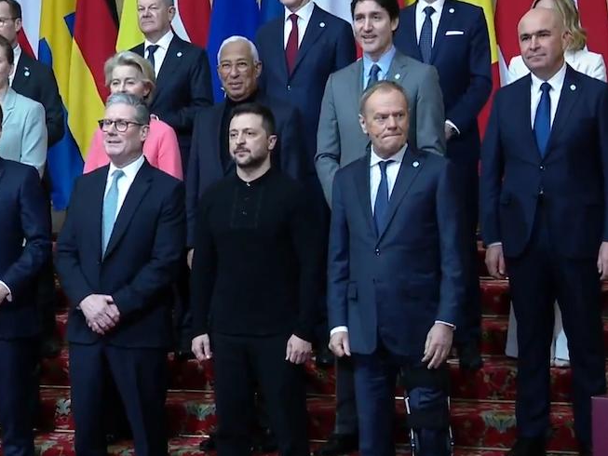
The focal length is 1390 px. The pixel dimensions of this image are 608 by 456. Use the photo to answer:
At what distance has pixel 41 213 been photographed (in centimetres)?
460

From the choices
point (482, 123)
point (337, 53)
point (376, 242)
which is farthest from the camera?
point (482, 123)

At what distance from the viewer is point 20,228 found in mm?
4614

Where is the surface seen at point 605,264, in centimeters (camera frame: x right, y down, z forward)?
(92, 11, 426)

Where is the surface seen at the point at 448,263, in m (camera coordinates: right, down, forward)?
(0.42, 0.10, 4.02)

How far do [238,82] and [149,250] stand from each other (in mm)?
631

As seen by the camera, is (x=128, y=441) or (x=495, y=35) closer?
(x=128, y=441)

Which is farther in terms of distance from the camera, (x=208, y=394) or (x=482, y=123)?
(x=482, y=123)

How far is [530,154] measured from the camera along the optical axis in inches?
173

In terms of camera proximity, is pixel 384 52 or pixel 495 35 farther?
pixel 495 35

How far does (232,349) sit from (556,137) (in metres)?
1.21

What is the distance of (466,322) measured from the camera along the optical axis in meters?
4.77

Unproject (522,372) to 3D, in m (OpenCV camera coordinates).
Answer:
(0.69, 0.46, 4.41)

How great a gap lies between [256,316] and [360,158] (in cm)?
58

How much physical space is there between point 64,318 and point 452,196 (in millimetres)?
2287

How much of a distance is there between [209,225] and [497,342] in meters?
1.48

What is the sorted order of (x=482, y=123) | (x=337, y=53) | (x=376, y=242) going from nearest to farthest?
1. (x=376, y=242)
2. (x=337, y=53)
3. (x=482, y=123)

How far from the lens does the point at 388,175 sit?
4.14 meters

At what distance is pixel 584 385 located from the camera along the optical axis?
430 cm

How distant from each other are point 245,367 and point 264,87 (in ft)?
3.88

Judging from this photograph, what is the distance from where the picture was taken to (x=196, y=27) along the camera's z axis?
7030 mm

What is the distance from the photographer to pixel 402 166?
411 centimetres

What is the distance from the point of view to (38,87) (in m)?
5.42
